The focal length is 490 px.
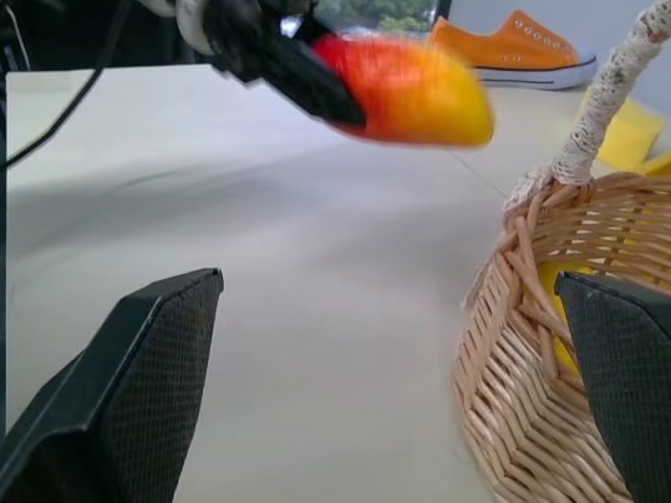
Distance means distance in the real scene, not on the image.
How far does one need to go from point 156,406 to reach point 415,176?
402mm

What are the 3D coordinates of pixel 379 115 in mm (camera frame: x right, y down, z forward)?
(22, -68, 247)

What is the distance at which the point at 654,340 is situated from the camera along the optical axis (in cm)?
6.9

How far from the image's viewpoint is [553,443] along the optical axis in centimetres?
18.3

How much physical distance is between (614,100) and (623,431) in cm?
18.7

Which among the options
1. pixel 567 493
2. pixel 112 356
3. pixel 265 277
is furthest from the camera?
pixel 265 277

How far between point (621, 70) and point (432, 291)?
165 millimetres

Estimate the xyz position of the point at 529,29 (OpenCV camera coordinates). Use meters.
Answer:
(0.272, -0.312, 0.682)

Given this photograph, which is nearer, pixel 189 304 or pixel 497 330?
pixel 189 304

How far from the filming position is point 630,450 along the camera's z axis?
0.075 metres

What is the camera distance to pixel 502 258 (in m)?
0.215

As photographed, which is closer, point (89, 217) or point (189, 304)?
point (189, 304)

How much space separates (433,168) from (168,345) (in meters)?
0.420

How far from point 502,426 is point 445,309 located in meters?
0.106

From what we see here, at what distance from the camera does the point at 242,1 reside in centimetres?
24.6

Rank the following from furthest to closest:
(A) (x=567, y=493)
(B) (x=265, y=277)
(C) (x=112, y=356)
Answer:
(B) (x=265, y=277), (A) (x=567, y=493), (C) (x=112, y=356)

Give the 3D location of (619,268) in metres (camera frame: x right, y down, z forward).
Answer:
(0.175, 0.010, 0.296)

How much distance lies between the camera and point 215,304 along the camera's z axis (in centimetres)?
10.1

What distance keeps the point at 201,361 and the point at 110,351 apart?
0.083 feet

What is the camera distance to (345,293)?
1.026ft

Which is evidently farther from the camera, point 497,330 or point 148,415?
point 497,330

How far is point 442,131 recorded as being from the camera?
24.8 cm

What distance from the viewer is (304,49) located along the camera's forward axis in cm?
24.6
